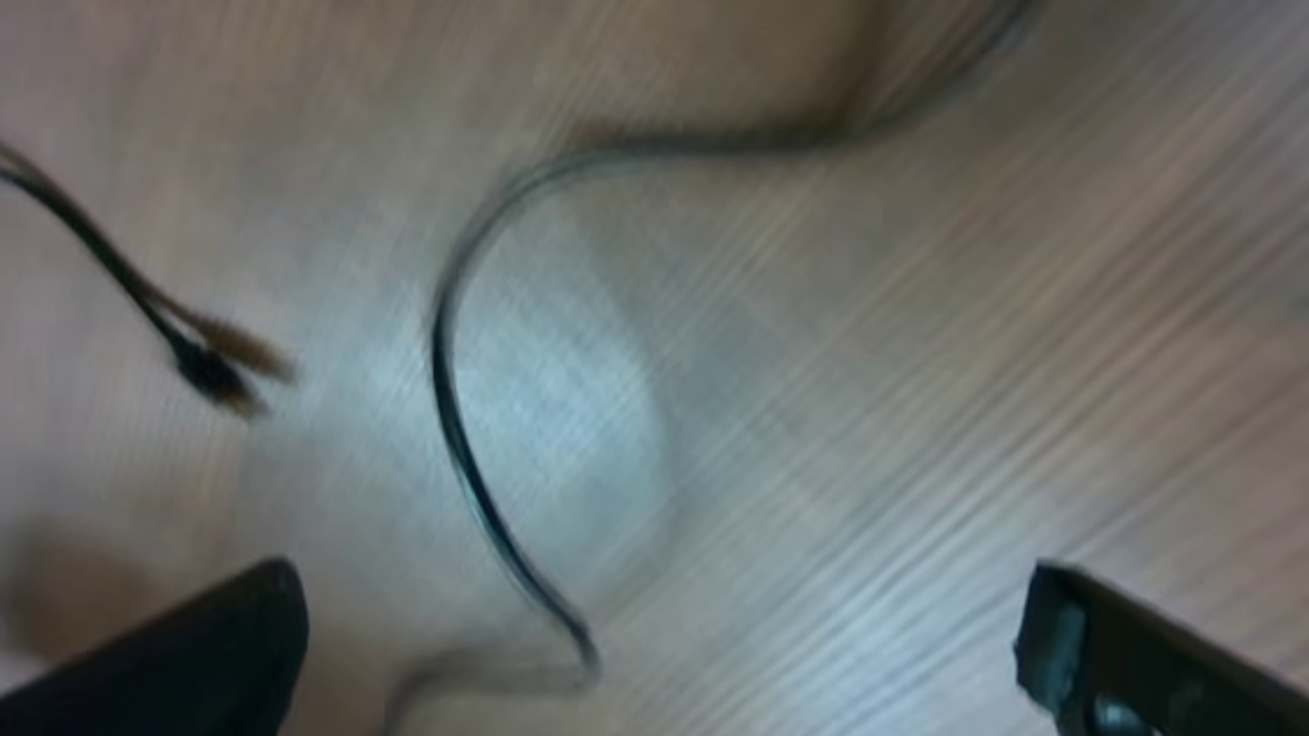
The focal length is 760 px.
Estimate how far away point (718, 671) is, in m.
0.176
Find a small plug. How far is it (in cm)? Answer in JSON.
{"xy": [213, 378], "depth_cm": 18.5}
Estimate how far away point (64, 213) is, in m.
0.178
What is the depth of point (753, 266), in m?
0.135
